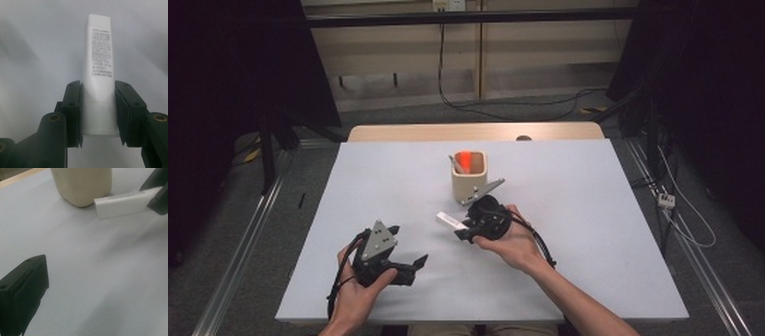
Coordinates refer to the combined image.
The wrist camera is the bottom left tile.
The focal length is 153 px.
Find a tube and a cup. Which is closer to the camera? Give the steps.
Tube: at (126, 201), depth ≈ 15.5 cm
Cup: at (82, 184), depth ≈ 22.4 cm
Compare the depths: 15.5 < 22.4
Closer to the camera: tube
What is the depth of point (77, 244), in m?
0.208
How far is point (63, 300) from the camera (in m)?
0.158
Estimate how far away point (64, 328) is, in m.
0.141
